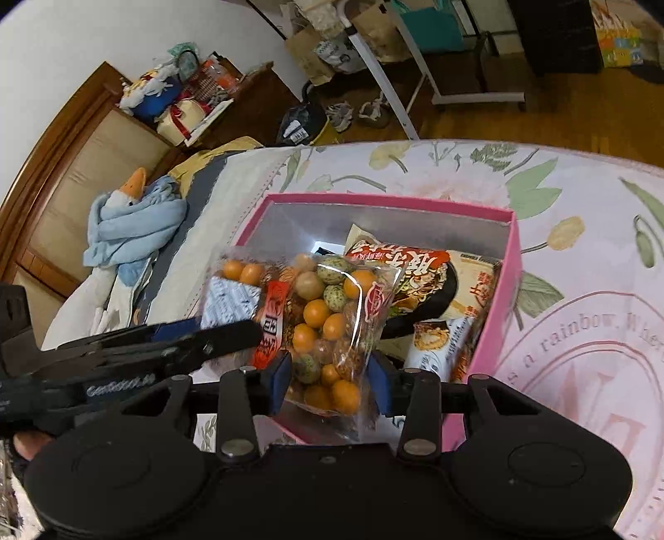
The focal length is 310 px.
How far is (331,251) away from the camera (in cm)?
39.7

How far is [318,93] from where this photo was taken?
1.527 metres

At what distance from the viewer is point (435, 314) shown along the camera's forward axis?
212 mm

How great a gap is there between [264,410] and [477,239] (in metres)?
0.217

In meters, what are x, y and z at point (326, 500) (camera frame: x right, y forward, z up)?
(0.000, 0.041, -0.033)

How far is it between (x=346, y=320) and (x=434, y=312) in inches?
3.84

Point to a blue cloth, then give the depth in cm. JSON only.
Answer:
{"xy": [138, 226], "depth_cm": 73.3}

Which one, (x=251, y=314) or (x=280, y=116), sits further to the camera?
(x=280, y=116)

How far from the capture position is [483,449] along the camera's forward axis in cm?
4.8

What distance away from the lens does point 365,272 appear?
5.93 inches

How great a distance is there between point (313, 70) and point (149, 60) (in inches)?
33.77

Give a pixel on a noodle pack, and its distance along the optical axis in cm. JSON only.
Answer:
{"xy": [419, 274], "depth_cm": 23.7}

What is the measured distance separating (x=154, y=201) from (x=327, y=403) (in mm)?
875

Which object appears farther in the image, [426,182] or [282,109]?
[282,109]

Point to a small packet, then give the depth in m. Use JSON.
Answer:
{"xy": [440, 344], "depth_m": 0.172}

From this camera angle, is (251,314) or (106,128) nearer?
(251,314)

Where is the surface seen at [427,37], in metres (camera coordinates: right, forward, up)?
(0.399, 0.880, 1.002)

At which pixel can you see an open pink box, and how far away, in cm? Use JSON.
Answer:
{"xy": [390, 202], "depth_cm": 26.0}

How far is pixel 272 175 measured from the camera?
2.105ft

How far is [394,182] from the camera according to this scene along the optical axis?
1.361 ft

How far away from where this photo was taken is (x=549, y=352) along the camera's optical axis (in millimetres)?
217
